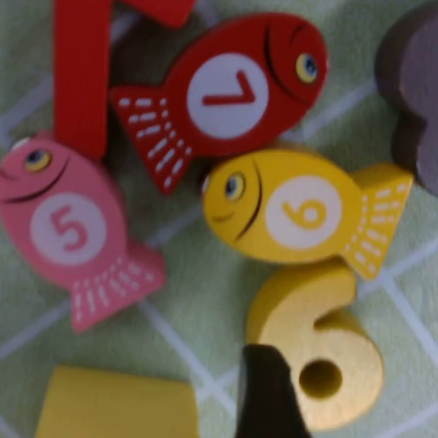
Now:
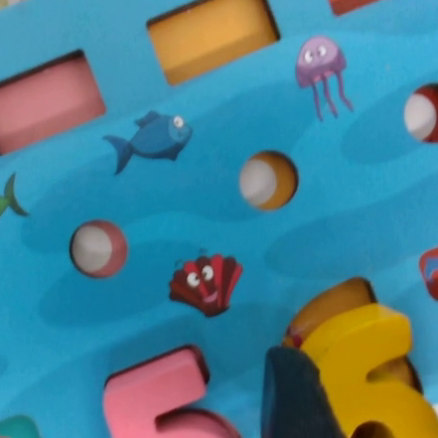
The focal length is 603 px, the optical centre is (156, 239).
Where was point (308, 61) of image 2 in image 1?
out of view
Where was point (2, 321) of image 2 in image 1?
out of view
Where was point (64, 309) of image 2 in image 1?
out of view
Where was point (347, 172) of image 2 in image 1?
out of view
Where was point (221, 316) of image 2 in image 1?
out of view
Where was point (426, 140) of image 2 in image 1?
out of view
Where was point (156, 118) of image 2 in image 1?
out of view
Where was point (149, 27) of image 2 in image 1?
out of view
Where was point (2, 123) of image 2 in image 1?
out of view
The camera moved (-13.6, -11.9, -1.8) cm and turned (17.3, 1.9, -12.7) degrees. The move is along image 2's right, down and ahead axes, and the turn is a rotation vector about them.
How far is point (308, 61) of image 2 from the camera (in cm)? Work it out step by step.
Match in image 1: out of view, so can't triangulate
Depth ≈ 13.0 cm
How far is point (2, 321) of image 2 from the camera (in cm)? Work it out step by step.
Match in image 1: out of view, so can't triangulate
Depth ≈ 13.2 cm
